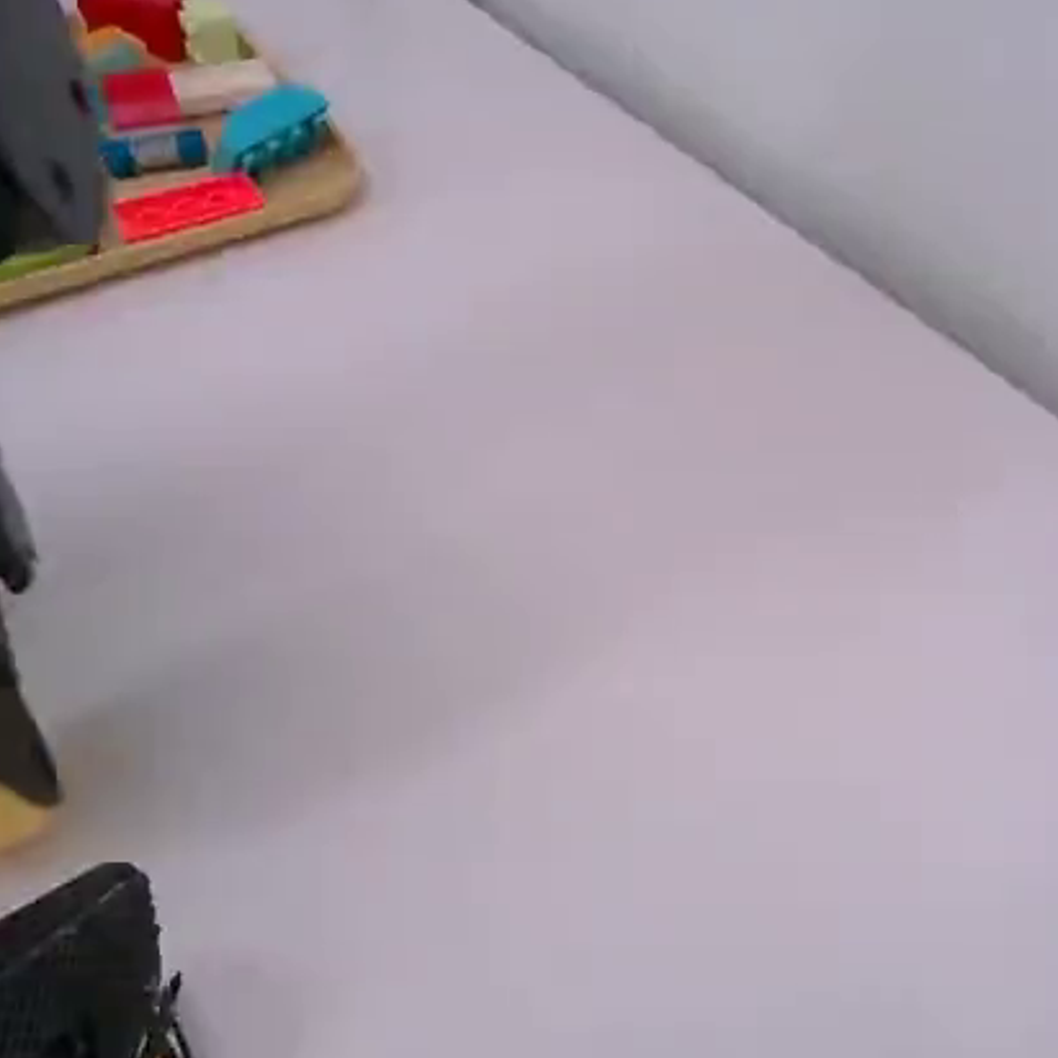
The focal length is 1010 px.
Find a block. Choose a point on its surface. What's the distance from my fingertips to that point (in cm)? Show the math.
Where the fingertips would meet: pixel (643, 914), depth ≈ 9.5 cm
Block: pixel (196, 204), depth ≈ 46.3 cm
Forward = object depth - fingertip depth = 46.3 - 9.5 = 36.8 cm
Right of the fingertips ≈ -20.4 cm
Down from the fingertips ≈ -19.2 cm
Straight-line distance = √(forward² + right² + down²) = √(36.8² + (-20.4)² + (-19.2)²) = 46.2 cm
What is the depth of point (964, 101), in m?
0.43
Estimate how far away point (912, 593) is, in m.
0.36
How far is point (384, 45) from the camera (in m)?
0.62
